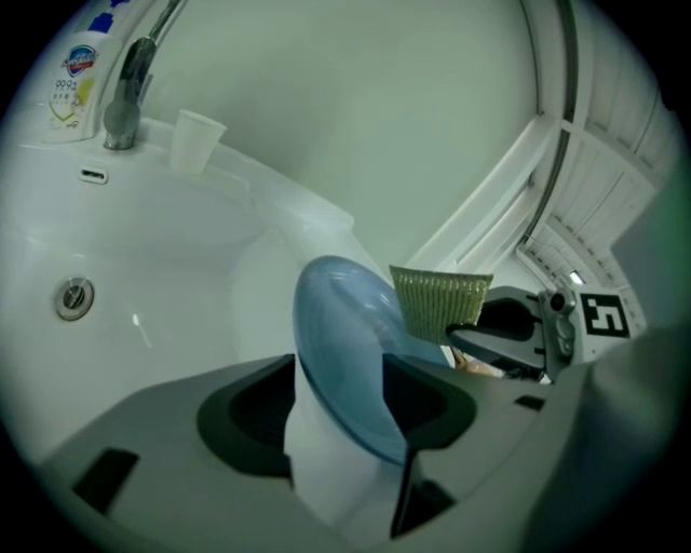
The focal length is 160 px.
From the viewpoint, the spot at pixel 343,178 is farther than the spot at pixel 205,308 by approximately 0.301 metres.
Of the spot at pixel 414,362 and the spot at pixel 448,219, the one in front from the camera's view is the spot at pixel 414,362.
Comparing the spot at pixel 349,207 and the spot at pixel 452,257, the smaller distance from the camera belongs to the spot at pixel 349,207.
The z-distance from the camera to the spot at pixel 491,252 is 1.486 metres.
The vector from the spot at pixel 448,219 to the spot at pixel 452,257 has a length of 0.262 metres.
